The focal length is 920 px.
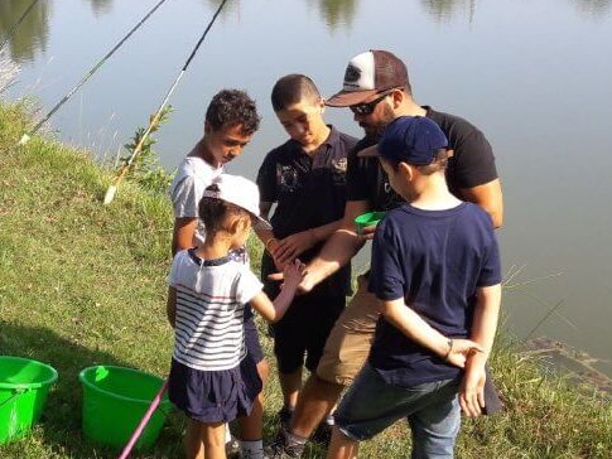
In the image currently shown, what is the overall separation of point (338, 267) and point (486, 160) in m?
0.68

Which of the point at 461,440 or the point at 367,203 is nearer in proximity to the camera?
the point at 367,203

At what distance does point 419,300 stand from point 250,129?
95cm

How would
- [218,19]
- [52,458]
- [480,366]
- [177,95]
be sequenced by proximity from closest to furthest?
1. [480,366]
2. [52,458]
3. [177,95]
4. [218,19]

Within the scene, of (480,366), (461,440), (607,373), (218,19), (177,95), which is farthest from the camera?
(218,19)

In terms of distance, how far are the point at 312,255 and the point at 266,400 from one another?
101 centimetres

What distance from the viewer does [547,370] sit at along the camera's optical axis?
5.43 meters

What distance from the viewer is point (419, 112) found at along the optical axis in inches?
124

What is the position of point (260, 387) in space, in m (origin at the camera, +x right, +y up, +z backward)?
(-0.16, -0.55, -3.18)

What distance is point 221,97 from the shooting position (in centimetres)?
318

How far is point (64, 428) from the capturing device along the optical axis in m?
3.46

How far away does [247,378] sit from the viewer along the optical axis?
124 inches

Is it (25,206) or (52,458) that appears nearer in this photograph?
(52,458)

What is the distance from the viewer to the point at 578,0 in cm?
1789

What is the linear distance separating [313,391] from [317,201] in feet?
2.34

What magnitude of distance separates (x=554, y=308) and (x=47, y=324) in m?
3.55

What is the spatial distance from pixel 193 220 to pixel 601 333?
3.83 meters

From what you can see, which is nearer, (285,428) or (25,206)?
(285,428)

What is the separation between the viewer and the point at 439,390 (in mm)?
2744

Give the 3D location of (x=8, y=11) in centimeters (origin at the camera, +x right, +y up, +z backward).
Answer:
(-590, 432, -1797)

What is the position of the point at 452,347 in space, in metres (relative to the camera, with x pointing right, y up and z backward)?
(0.42, -0.34, -2.66)

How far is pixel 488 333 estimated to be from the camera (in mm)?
2706

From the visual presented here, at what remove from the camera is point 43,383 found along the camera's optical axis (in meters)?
3.25
